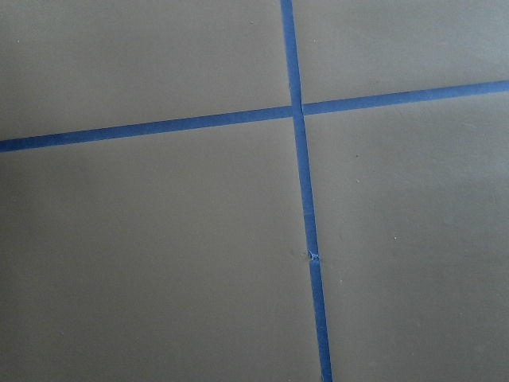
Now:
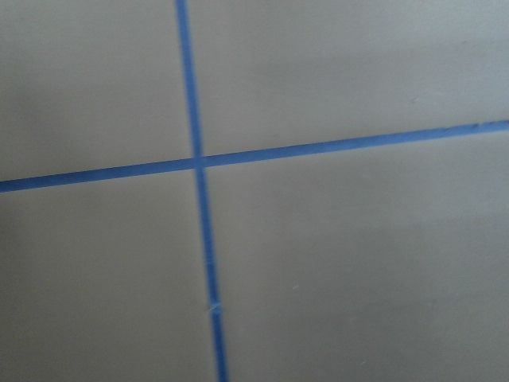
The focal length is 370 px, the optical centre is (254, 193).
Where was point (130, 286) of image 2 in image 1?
[225, 238]
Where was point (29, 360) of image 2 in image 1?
[123, 311]
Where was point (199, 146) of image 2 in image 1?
[297, 93]
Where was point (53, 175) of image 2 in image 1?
[148, 123]
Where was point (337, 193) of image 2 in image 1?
[437, 144]
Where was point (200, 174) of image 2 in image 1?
[298, 123]
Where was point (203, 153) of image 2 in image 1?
[301, 101]
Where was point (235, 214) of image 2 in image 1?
[333, 164]
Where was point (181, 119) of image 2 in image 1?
[279, 65]
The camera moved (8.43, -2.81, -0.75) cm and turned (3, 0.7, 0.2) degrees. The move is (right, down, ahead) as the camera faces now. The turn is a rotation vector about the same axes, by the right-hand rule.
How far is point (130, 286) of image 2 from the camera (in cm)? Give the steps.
Same point in image 1: (225, 238)
Lens distortion: small
With the camera's turn undone = (225, 238) rotated by (-3, -0.7, -0.2) degrees = (220, 258)
Shift in x = 220 - 130 = 90 px
Pixels from centre = 220 - 254 = -34 px
Depth = (focal length × move right - pixels from centre × move ahead) / shift = (370 × 8.43 - (-34) × (-0.75)) / 90 = (3119.1 - 25.5) / 90 = 3093.6 / 90 = 34.4 cm
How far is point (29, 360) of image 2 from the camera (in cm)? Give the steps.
Same point in image 1: (123, 311)
Lens distortion: small
With the camera's turn undone = (123, 311) rotated by (-3, -0.7, -0.2) degrees = (116, 334)
Shift in x = 116 - 29 = 87 px
Pixels from centre = 116 - 254 = -138 px
Depth = (focal length × move right - pixels from centre × move ahead) / shift = (370 × 8.43 - (-138) × (-0.75)) / 87 = (3119.1 - 103.5) / 87 = 3015.6 / 87 = 34.7 cm
